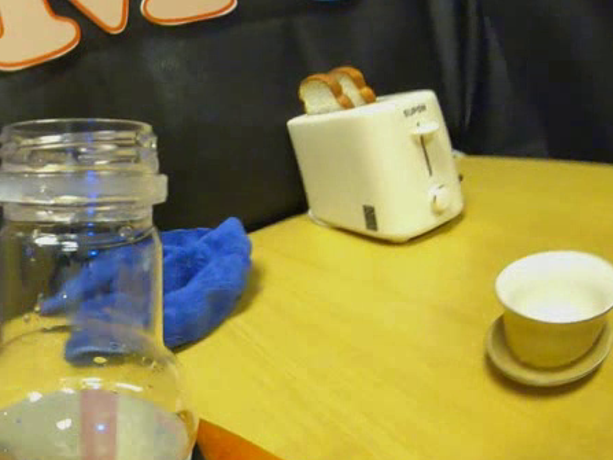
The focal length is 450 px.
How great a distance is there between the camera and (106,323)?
85mm

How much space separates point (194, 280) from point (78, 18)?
37.3cm

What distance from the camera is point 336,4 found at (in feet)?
2.002

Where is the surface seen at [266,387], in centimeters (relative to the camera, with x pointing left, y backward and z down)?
(1.9, -28.2, 11.9)

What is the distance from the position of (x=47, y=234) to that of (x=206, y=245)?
1.230 feet

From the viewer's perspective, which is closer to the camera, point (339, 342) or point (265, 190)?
point (339, 342)

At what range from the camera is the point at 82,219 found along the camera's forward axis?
7.9 centimetres

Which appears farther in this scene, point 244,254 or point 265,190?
point 265,190

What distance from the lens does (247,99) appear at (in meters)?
0.571

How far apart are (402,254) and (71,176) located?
429 millimetres

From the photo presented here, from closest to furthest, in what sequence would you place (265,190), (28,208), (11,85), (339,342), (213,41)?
(28,208)
(339,342)
(11,85)
(213,41)
(265,190)

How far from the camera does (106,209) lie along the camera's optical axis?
0.082 metres

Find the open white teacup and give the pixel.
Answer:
(557,305)

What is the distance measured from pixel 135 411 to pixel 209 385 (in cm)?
22.0

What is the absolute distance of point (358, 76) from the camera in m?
0.505

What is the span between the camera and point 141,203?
88mm

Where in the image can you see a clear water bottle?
(80, 390)

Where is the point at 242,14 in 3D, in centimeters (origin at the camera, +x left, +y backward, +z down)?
(5.6, -54.0, -33.0)

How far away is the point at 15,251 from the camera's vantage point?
7.5cm
